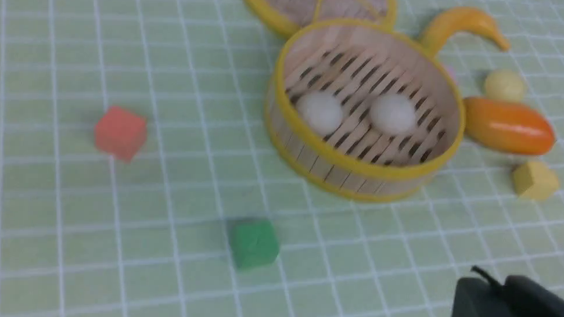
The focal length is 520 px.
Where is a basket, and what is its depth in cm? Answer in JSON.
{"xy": [344, 57], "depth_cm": 65.2}
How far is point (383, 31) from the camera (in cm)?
62.9
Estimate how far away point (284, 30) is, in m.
0.654
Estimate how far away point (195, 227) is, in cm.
50.7
